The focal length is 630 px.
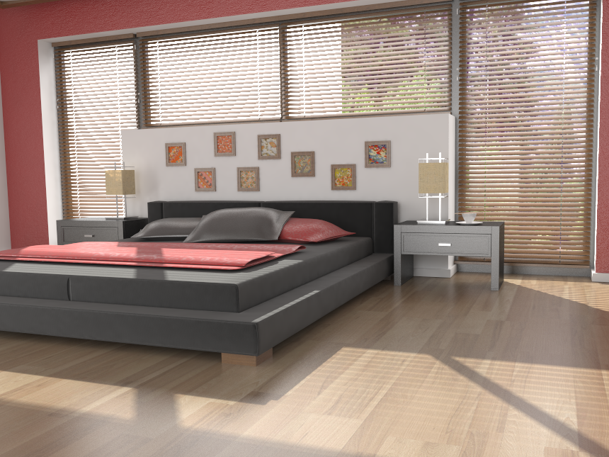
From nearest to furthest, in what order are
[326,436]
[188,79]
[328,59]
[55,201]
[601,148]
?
[326,436], [601,148], [328,59], [188,79], [55,201]

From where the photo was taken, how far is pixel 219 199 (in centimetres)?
532

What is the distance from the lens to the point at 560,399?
6.95 feet

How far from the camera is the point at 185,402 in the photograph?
7.08ft

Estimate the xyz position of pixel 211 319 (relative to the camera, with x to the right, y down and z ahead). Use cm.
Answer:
(-38, 37, 259)

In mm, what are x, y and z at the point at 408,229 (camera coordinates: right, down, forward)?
(713, 10, 4281)

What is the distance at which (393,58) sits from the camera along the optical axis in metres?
4.94

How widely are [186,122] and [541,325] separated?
3718 mm

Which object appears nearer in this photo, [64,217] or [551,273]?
[551,273]

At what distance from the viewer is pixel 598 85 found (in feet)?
14.6

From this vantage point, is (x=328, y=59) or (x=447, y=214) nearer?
(x=447, y=214)

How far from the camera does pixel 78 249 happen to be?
3.73m

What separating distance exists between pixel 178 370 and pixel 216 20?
3.71 m

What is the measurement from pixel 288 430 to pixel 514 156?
11.2ft

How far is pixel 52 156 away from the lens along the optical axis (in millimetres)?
6222

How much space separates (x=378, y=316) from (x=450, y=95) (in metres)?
2.16

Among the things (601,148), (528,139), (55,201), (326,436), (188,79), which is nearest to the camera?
(326,436)

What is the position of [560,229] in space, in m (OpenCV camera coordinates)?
(1.90, 0.01, 4.64)

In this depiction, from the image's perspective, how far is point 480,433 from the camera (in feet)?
6.07

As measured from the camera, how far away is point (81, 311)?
285 cm

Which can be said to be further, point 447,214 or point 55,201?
point 55,201

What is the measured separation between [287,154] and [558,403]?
3.35 meters

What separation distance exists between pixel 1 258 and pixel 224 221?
1.45 meters
